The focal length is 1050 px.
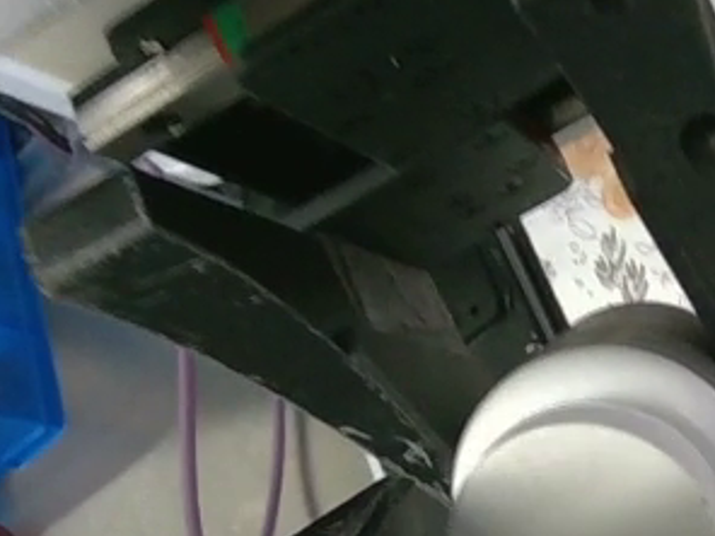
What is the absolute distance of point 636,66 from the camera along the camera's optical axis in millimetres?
143

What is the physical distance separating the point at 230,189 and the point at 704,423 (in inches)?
3.52

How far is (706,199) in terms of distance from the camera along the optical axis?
15.8 cm

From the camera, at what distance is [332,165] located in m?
0.192

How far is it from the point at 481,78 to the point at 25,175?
793mm

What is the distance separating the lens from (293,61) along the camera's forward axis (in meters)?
0.152

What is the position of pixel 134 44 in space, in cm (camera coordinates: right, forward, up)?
(-2.9, 16.0, 3.0)

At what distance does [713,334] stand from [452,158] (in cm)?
5.6

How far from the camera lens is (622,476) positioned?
0.134 metres

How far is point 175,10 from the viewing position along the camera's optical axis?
156 mm

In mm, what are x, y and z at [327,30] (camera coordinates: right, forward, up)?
(-3, 148, 31)

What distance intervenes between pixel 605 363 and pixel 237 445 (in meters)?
0.551

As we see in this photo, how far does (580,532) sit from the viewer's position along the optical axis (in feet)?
0.449

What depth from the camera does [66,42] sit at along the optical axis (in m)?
0.157

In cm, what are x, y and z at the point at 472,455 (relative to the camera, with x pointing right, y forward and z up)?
(1.8, 16.1, -2.9)

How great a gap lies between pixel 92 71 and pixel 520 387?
2.98 inches

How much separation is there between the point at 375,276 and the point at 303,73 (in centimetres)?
6.2

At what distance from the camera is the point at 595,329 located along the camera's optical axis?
0.591ft
